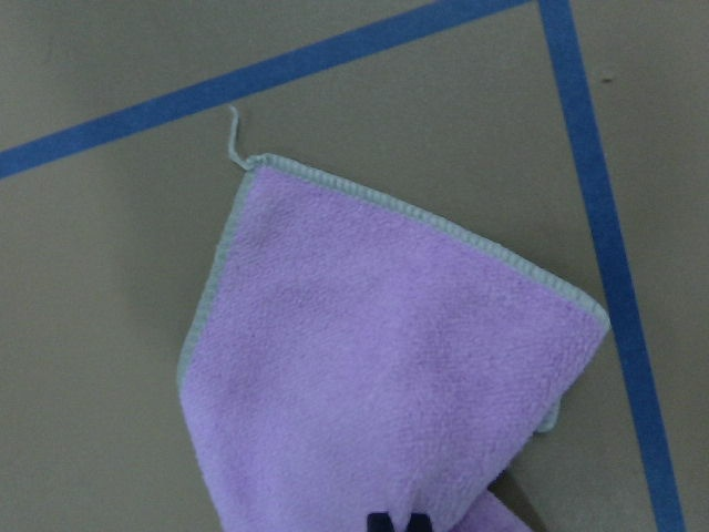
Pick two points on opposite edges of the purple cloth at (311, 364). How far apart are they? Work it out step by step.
True span ≈ 13.2 cm
Edge pixels: (194, 323), (526, 440)
Apparent span = √((526 − 194)² + (440 − 323)²) = 352 px
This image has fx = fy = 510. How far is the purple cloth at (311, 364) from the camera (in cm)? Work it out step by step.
Distance = focal length × true span ÷ apparent span = 510 × 13.2 ÷ 352 = 19.1 cm
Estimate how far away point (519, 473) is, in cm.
20.0
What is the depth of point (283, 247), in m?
0.197
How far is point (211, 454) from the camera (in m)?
0.206
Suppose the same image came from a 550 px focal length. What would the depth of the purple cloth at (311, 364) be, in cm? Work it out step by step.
Distance = focal length × true span ÷ apparent span = 550 × 13.2 ÷ 352 = 20.6 cm
